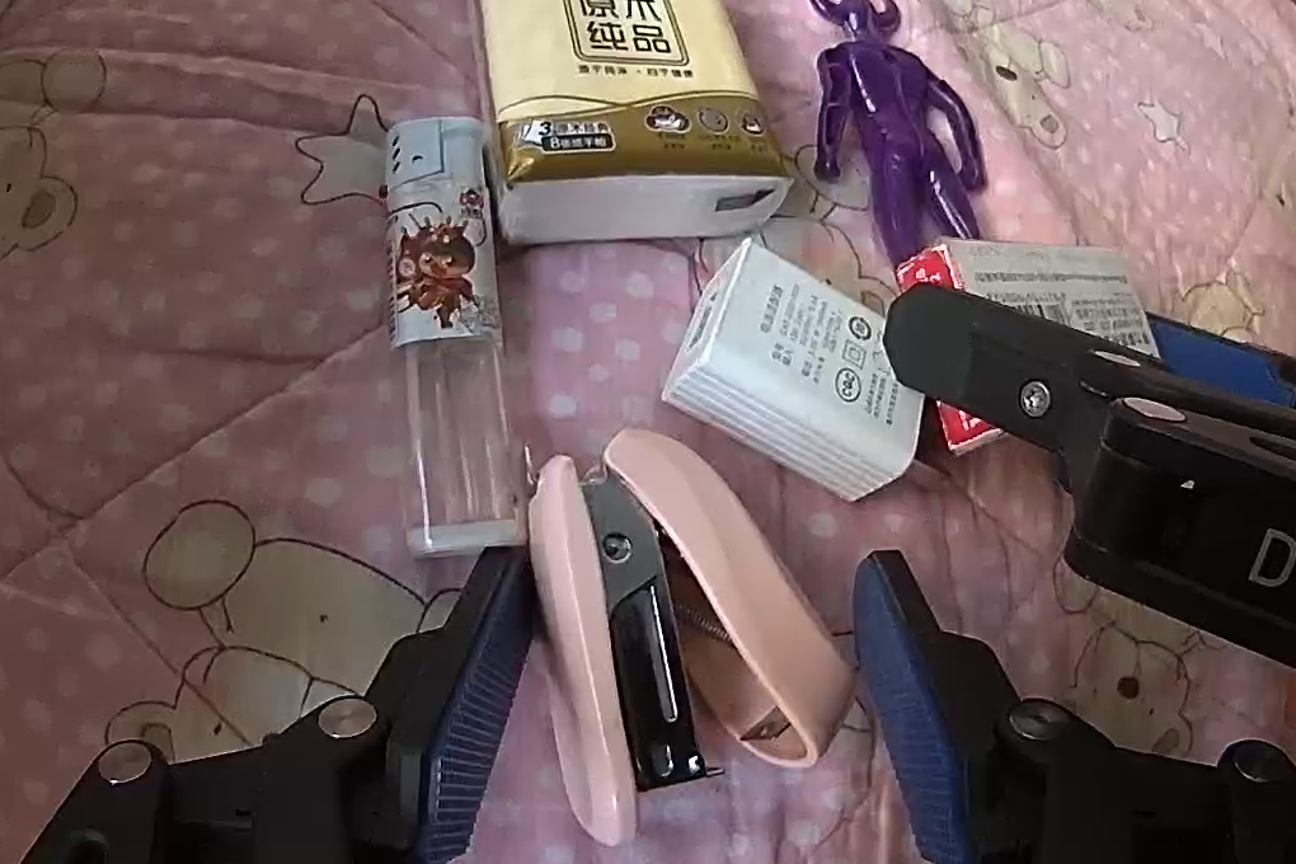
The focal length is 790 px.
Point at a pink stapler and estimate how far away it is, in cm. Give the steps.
Pixel: (666, 591)
Endpoints: (548, 667), (784, 570)
Size in the image = √((784 − 548)² + (667 − 570)²) = 255 px
Physical size ≈ 3.8 cm
Distance = focal length × physical size ÷ size in the image = 790 × 3.8 ÷ 255 = 11.8 cm
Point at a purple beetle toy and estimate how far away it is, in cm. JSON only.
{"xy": [877, 87], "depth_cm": 17.9}
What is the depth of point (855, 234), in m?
0.172
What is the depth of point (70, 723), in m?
0.085
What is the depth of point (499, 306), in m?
0.132
